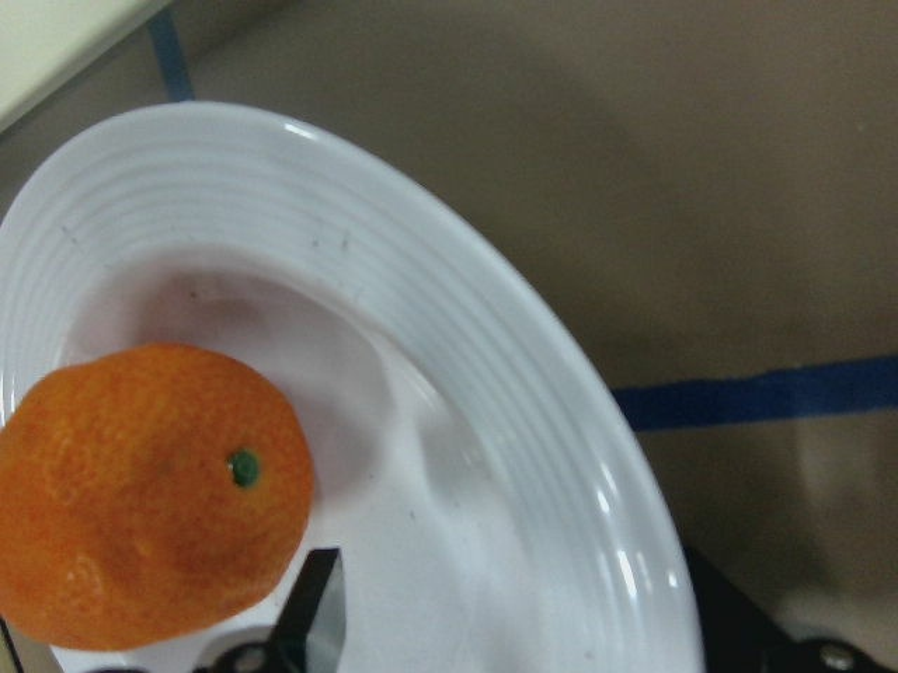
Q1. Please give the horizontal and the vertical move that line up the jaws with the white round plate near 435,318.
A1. Left 1.5 centimeters, up 6.5 centimeters.

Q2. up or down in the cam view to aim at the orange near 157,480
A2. Up.

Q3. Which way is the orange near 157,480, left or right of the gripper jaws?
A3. Left.

